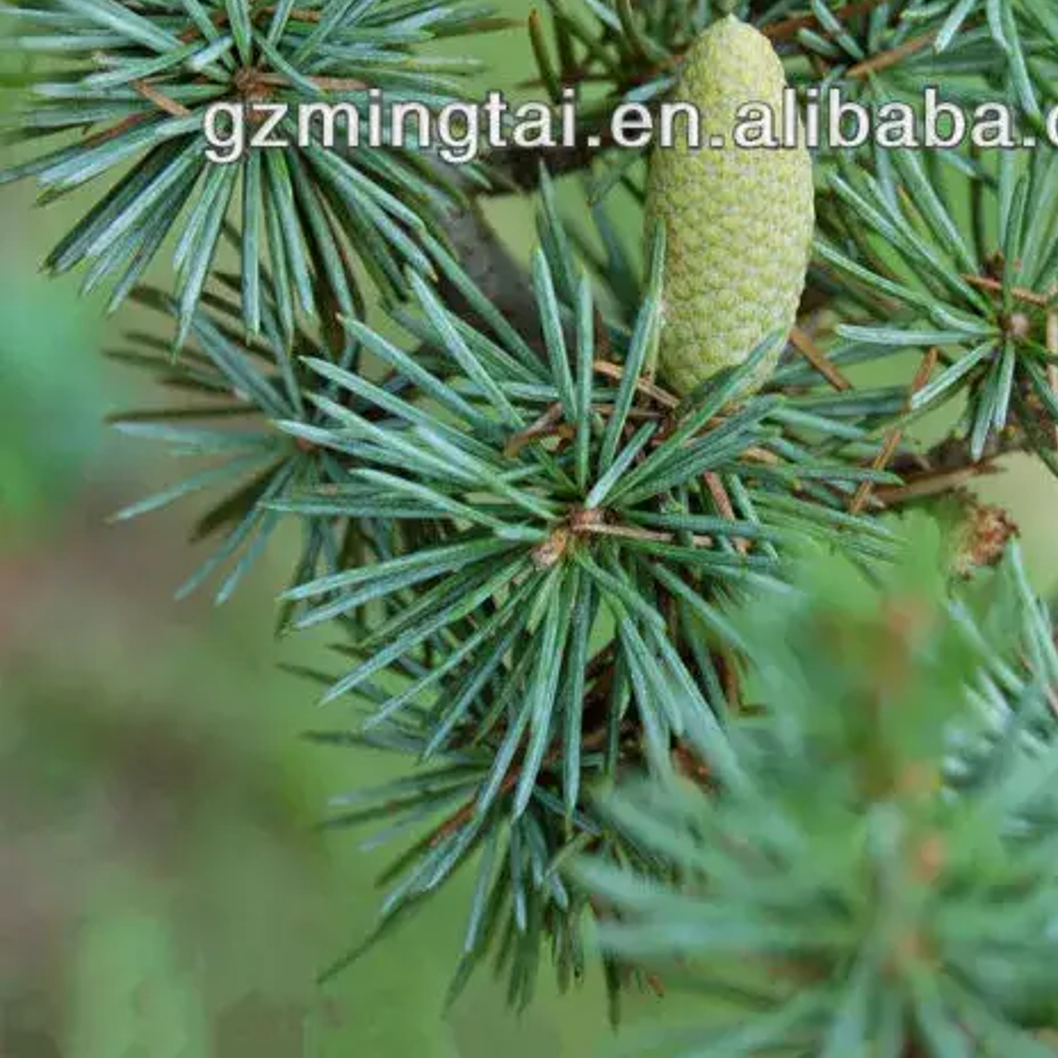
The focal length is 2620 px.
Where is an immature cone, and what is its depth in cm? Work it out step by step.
Location: (730, 215)
Opposite edges: (721, 370), (739, 23)
Size in the image = sqrt((739 - 721)^2 + (370 - 23)^2) = 347 px
Real size: about 4.4 cm
Distance from the camera = focal length * real size / size in the image = 2620 * 4.4 / 347 = 33.2 cm
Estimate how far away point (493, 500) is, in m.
0.326
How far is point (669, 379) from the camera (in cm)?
34.4
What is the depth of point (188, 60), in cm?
32.5
